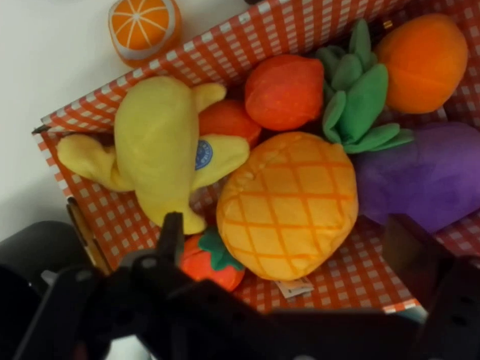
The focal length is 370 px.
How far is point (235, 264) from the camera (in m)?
0.25
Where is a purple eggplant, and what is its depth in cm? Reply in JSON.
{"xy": [437, 172], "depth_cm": 21.0}
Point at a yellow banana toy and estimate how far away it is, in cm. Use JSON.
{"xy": [157, 146], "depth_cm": 19.7}
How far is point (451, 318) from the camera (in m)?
0.09
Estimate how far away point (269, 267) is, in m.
0.22
